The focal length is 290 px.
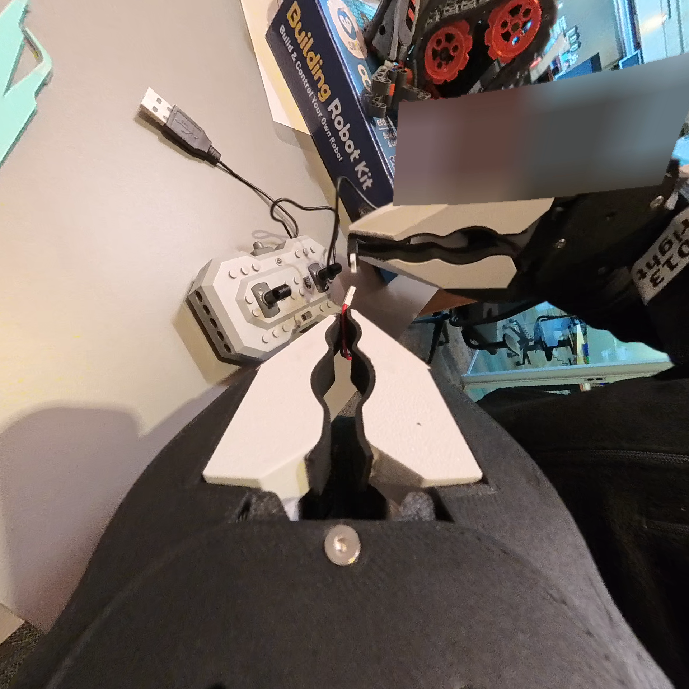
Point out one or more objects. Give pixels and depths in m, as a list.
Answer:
- grey controller (261, 294): 0.168 m
- desk (93, 223): 0.147 m

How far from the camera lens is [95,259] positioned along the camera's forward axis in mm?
146

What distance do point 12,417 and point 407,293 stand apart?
1.102 feet

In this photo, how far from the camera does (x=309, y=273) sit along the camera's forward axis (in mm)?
199

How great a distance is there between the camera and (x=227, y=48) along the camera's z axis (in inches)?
8.74

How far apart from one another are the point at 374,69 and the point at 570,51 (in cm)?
676.1

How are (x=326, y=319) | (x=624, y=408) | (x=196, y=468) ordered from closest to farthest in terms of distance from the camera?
(x=196, y=468) → (x=326, y=319) → (x=624, y=408)

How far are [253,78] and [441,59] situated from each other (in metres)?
0.15

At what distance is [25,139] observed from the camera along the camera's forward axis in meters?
0.13

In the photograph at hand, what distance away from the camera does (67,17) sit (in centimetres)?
15.2

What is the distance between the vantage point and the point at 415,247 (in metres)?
0.17

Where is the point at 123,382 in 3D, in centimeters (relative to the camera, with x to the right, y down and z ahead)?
(-11.2, 1.9, 14.7)

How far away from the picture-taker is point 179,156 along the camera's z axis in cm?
18.3

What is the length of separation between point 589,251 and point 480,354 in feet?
10.74

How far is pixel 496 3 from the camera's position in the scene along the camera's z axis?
203 millimetres

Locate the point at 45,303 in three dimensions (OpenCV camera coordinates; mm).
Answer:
(-135, -19, 131)

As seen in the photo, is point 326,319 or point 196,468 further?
point 326,319
